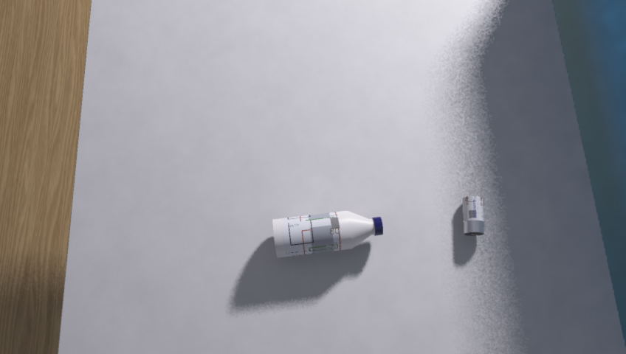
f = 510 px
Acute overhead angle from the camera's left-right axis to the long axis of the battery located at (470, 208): 87°
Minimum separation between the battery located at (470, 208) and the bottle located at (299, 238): 136 millimeters
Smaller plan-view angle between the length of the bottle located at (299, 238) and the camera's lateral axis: 7°
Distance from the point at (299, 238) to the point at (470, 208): 287 millimeters
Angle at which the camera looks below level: 73°
